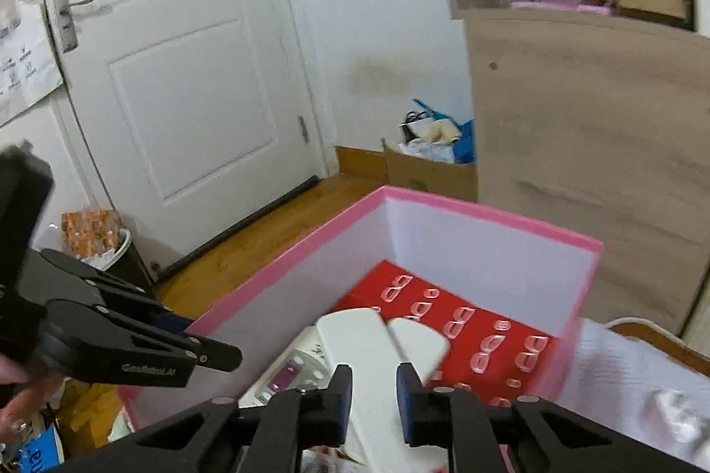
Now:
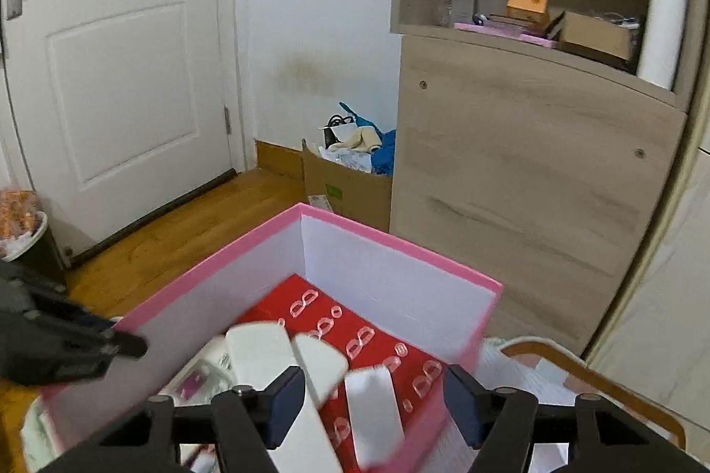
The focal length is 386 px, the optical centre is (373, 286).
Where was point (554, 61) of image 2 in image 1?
[614, 27]
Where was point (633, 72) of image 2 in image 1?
[692, 29]
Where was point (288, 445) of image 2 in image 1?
[384, 427]
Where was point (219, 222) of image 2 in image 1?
[307, 227]
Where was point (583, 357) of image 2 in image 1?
[681, 335]
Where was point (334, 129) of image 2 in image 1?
[412, 125]
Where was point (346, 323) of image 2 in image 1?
[443, 304]
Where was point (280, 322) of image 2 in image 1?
[374, 309]
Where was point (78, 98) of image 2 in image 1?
[149, 120]
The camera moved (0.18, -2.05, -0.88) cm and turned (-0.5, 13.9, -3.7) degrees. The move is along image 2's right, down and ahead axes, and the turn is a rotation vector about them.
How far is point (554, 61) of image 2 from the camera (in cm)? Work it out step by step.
Match in image 1: (614, 27)
Lens distortion: too large to triangulate
Depth ≈ 42.2 cm
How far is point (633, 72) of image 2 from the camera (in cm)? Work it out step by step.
Match in image 1: (692, 29)
Lens distortion: too large to triangulate
Depth ≈ 44.0 cm
